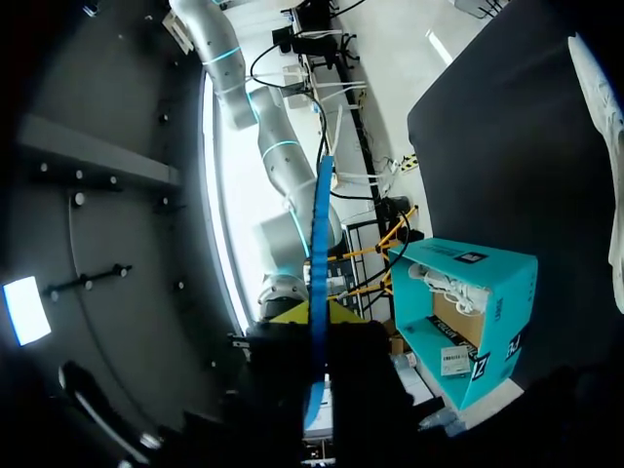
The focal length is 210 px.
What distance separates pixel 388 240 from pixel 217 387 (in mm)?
3862

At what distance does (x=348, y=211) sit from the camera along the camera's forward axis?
3022mm

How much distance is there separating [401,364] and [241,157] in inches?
156.18

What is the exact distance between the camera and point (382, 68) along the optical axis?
167.2cm

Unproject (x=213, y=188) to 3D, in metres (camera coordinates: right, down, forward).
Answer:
(-1.540, -0.603, 2.736)

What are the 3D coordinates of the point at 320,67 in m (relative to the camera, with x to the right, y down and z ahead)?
(0.059, -2.749, 2.704)

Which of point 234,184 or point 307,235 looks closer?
point 307,235

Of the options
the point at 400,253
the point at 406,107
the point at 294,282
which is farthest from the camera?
the point at 406,107

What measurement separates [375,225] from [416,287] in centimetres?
258.5

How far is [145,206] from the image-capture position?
2.174 metres

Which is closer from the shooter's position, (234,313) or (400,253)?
(400,253)

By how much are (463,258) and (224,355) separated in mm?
4004

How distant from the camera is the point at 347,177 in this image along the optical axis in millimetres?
2989

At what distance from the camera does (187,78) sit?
244.9cm

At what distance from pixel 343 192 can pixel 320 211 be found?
3.015 meters

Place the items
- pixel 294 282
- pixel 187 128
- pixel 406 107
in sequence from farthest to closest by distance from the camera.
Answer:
pixel 187 128
pixel 406 107
pixel 294 282

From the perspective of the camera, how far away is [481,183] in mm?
319

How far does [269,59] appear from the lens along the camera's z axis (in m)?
2.743

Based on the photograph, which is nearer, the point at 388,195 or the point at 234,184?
the point at 388,195

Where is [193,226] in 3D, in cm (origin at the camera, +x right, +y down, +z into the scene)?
(-188.5, -3.9, 274.1)

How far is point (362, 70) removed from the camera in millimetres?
2157

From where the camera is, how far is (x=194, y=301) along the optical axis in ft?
9.344

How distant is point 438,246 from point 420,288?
7.78 inches
